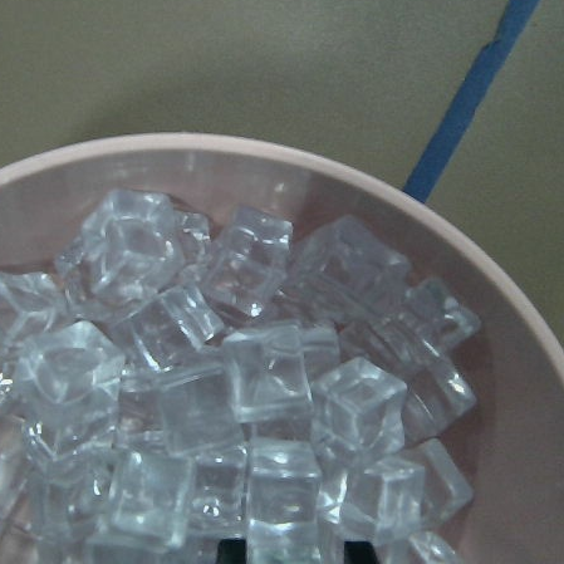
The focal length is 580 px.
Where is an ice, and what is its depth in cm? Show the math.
Position in the image: (284, 470)
Edges: (248, 492), (317, 496)
Size in pixels = √((317 − 248)² + (496 − 492)²) = 69 px
Actual size ≈ 2.0 cm
Depth = focal length × actual size ÷ size in pixels = 580 × 2.0 ÷ 69 = 16.8 cm
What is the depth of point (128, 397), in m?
0.178
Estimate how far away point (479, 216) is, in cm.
22.4
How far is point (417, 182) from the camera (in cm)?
22.3
